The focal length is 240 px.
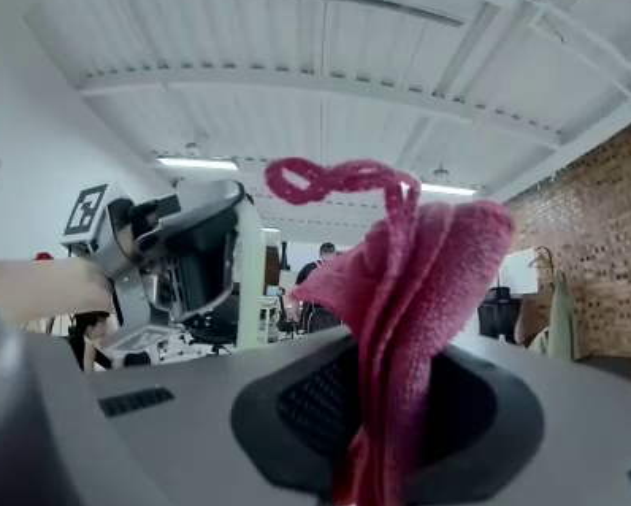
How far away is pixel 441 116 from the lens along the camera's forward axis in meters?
1.80

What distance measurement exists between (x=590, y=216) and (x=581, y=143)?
2.767ft

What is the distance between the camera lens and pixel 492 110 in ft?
5.58

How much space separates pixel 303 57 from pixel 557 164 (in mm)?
3040

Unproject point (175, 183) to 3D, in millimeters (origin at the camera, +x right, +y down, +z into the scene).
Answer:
(-2938, -1300, 4746)

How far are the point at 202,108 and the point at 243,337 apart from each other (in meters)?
3.19

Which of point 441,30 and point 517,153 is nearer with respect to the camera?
point 441,30

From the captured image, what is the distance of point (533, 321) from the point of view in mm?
2192

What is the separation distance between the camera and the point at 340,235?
22.106ft

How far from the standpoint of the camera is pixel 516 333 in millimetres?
1929

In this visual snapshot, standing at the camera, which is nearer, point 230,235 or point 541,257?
point 230,235

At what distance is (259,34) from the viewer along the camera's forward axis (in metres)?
1.52

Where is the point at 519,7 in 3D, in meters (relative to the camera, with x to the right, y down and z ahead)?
(1.258, -1.658, 0.684)

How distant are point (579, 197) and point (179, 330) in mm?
6462

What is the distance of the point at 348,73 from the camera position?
1.78m

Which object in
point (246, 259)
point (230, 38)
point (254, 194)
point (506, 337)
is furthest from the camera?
point (254, 194)

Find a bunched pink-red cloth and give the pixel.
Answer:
(408,276)

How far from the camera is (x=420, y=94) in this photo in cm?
177.8
